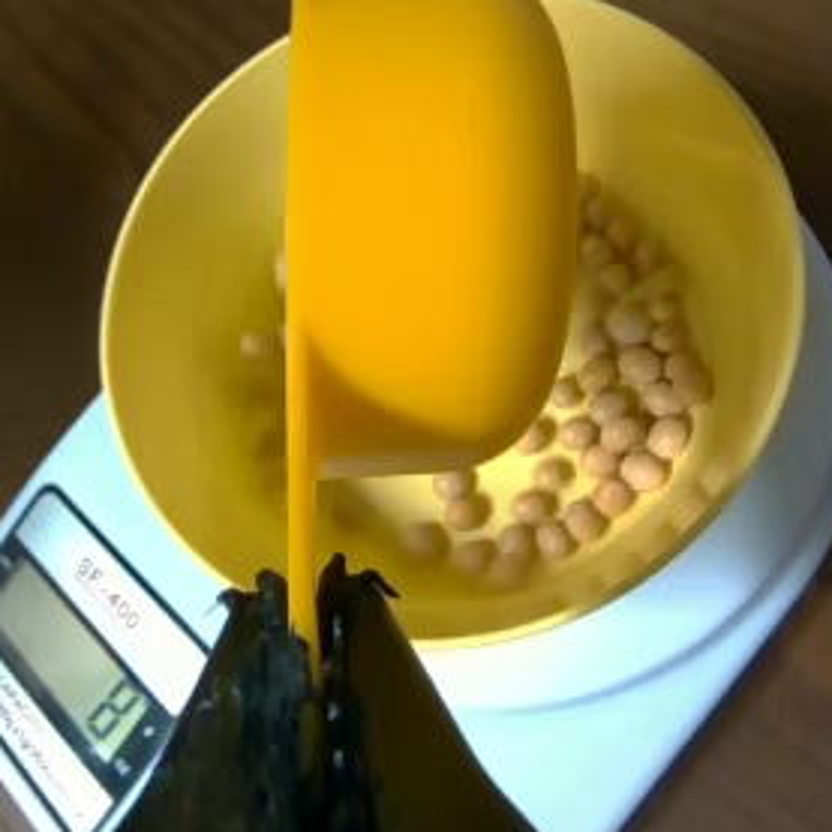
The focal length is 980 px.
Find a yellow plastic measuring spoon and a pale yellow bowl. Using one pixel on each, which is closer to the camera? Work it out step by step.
Yellow plastic measuring spoon: at (431, 115), depth ~ 9.7 cm
Pale yellow bowl: at (671, 142), depth ~ 16.7 cm
Comparison: 9.7 < 16.7
Closer to the camera: yellow plastic measuring spoon
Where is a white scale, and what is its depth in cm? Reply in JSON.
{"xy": [79, 620], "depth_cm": 23.6}
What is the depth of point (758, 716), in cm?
19.6
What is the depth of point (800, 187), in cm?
23.1
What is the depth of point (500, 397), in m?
0.101
